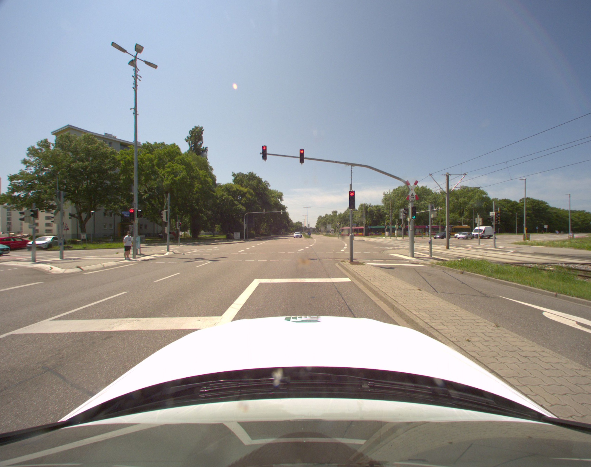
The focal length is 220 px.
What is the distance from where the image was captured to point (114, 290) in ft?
20.1

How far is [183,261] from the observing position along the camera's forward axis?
12264 millimetres

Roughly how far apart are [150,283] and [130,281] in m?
1.19

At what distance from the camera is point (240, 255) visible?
577 inches

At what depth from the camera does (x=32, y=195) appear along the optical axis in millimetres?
34009

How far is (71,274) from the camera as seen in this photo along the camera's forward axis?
29.5ft

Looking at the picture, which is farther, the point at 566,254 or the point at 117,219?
the point at 117,219

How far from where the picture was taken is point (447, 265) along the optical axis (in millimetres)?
9478

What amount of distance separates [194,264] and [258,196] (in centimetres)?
4313

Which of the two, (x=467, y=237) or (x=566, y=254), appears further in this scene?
(x=467, y=237)

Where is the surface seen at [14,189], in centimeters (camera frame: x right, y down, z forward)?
(-4030, -600, 3123)

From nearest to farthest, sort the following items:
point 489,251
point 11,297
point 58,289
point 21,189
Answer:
point 11,297
point 58,289
point 489,251
point 21,189

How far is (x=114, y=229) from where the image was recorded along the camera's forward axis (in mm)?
51154

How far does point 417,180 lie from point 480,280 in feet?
27.0

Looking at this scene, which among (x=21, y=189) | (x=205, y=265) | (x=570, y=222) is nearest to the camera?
(x=205, y=265)

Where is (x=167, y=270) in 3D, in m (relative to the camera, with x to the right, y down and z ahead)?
(-5.61, 1.60, 9.35)

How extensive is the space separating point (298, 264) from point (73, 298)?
735 centimetres

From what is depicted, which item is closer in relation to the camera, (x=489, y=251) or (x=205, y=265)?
(x=205, y=265)

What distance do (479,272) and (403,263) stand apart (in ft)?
11.4

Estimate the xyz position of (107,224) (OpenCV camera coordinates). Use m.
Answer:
(-43.63, -1.76, 50.25)

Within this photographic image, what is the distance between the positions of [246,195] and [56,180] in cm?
2727

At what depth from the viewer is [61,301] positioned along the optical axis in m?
5.25

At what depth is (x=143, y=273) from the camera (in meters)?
8.85
